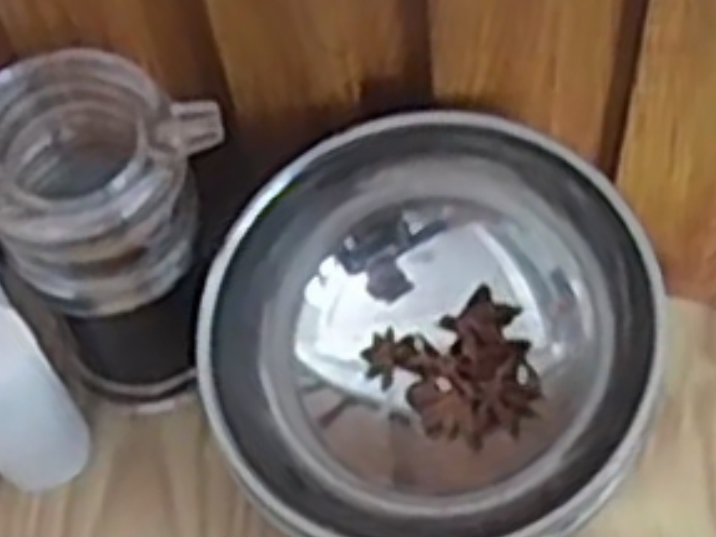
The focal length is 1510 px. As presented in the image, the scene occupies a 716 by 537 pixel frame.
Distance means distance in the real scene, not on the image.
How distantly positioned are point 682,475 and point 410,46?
7.09 inches

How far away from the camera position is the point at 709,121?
19.30 inches

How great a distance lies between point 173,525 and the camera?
53.4 cm

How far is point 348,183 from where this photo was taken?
0.49 meters

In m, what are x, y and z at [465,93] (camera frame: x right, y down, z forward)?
(0.034, -0.055, 0.475)

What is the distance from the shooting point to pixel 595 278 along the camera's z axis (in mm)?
468

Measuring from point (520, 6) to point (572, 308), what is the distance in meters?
0.10

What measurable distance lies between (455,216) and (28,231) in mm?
127

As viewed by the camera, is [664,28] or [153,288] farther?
[153,288]

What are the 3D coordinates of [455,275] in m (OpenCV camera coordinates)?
(0.034, 0.003, 0.523)

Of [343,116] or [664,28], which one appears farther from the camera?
[343,116]

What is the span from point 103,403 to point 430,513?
5.54 inches

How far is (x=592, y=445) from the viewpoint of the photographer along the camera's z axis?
1.536 ft

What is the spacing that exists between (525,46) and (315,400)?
0.417ft

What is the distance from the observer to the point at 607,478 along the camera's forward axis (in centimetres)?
46.6

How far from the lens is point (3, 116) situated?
1.446ft

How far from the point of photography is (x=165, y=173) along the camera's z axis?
447 millimetres

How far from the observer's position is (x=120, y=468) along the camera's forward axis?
54.1 cm

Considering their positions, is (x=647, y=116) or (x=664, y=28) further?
(x=647, y=116)

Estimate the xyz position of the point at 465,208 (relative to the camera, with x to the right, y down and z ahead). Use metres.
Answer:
(0.034, -0.019, 0.474)
